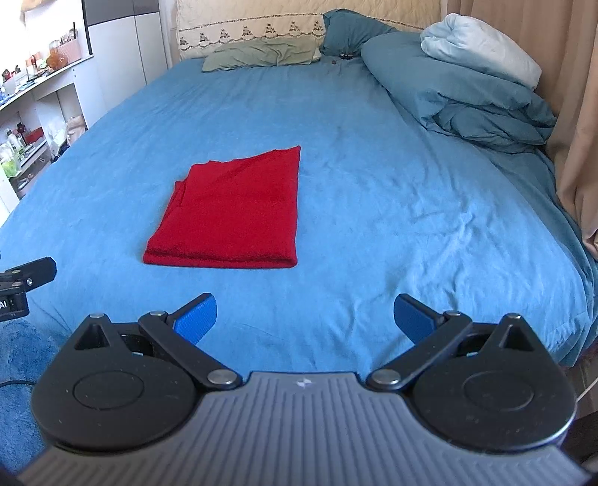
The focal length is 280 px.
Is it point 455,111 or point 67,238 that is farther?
point 455,111

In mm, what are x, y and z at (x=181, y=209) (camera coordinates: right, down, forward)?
(-203, -47, 426)

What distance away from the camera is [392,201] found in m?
0.484

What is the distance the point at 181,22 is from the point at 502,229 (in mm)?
2169

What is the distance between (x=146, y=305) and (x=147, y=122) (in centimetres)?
82.9

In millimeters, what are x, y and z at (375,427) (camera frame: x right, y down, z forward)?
(14, 37, 44)

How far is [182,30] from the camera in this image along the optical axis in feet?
4.616

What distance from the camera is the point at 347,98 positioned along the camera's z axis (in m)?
0.925

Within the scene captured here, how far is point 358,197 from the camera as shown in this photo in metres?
0.495

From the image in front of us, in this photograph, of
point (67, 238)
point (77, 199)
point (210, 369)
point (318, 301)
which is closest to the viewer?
point (210, 369)

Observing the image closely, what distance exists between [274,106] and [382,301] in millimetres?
770

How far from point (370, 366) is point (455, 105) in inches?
27.44

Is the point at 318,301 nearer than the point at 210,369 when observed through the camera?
No

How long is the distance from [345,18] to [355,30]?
12.1 centimetres

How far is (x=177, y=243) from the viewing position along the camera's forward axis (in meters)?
0.379

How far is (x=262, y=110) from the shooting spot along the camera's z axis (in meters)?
0.846

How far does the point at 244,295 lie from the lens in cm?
34.6

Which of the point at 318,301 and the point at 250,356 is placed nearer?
the point at 250,356

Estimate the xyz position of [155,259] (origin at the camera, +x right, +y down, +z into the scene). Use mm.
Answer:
(-225, 33, 376)

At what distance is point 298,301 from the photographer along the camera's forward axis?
1.121 feet

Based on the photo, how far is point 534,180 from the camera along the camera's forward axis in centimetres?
56.5

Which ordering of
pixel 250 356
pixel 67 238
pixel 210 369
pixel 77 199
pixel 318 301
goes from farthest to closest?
pixel 77 199, pixel 67 238, pixel 318 301, pixel 250 356, pixel 210 369

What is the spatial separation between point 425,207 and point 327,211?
18.3 centimetres
